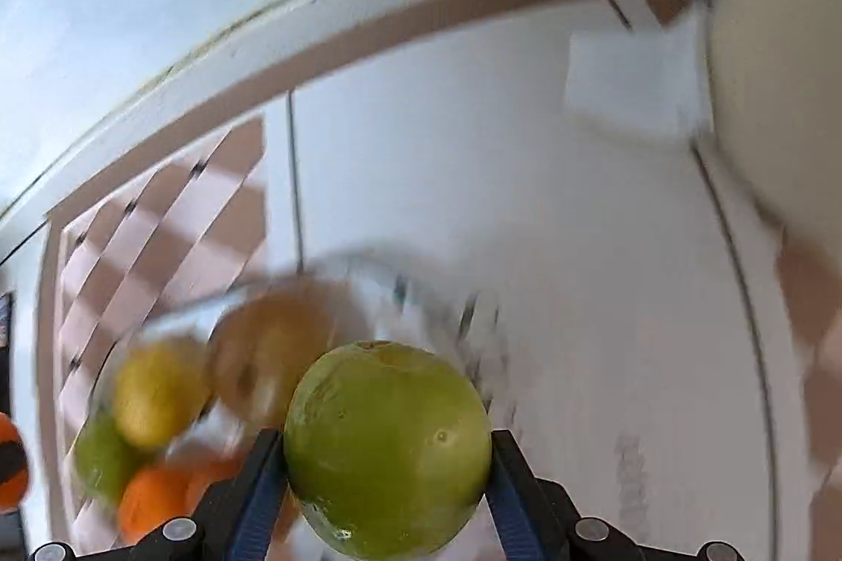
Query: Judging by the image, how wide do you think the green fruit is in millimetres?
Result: 50 mm
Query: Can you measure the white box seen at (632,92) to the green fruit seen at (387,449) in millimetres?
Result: 216 mm
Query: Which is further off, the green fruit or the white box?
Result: The white box
